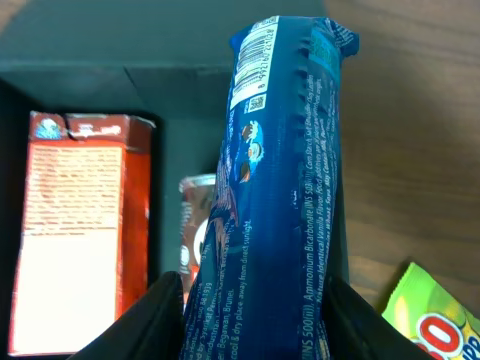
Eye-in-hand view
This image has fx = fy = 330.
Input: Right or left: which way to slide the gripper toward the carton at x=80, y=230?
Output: left
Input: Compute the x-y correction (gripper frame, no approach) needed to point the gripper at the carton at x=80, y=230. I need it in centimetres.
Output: 9.8 to the left / 3.5 down
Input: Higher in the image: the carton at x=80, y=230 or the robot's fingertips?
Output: the carton at x=80, y=230
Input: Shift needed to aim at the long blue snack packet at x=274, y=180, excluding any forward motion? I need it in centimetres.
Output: 0.7 to the right / 3.6 up
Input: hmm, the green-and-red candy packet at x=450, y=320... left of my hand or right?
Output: right
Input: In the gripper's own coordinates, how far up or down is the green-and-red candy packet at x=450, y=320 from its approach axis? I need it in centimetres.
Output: 10.8 down
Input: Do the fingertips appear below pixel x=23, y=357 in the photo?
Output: no
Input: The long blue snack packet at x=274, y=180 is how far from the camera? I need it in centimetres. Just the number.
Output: 8.4
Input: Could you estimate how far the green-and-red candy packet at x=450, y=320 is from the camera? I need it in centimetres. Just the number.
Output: 21.9
